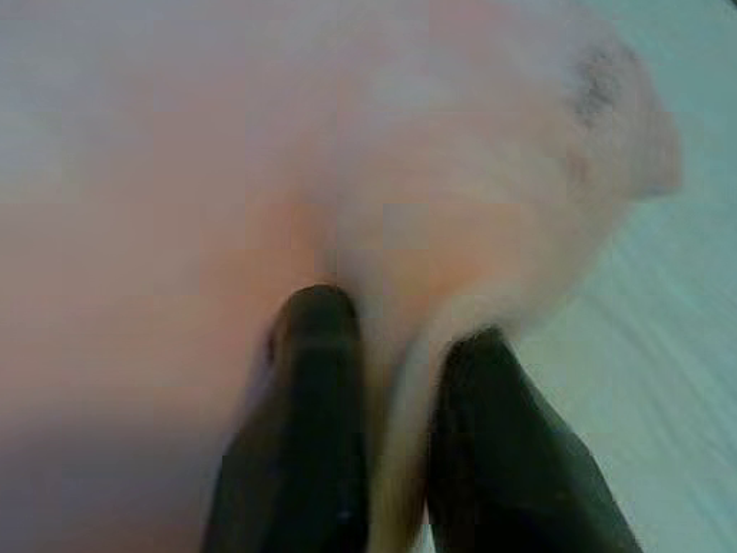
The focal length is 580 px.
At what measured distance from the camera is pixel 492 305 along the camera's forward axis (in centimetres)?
7.6

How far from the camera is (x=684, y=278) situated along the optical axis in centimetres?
39.7

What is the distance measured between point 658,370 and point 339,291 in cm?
31.4

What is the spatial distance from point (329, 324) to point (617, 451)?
271 millimetres

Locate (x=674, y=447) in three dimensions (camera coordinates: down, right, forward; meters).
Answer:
(0.090, 0.159, 0.315)

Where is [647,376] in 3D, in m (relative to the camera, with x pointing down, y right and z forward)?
(0.056, 0.154, 0.334)

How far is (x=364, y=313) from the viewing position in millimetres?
79

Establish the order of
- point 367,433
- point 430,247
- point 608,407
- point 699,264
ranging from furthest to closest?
point 699,264 > point 608,407 > point 430,247 > point 367,433

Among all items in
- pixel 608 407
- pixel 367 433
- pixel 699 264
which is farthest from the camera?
pixel 699 264

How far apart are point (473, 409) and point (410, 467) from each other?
0.012 m

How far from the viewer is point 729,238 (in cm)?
44.7

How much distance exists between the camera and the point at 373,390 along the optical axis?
7.2 centimetres

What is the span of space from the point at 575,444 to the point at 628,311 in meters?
0.319

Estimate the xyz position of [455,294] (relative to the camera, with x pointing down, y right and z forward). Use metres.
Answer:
(0.002, 0.011, 0.077)

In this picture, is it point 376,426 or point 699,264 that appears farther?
point 699,264

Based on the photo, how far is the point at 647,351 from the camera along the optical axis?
0.344 m

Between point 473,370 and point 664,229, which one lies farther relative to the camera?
point 664,229

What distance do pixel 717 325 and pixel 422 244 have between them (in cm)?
37.1

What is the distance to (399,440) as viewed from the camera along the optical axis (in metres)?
0.070

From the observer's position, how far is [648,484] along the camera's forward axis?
295mm

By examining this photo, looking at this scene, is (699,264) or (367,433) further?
(699,264)

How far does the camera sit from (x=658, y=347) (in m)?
0.351
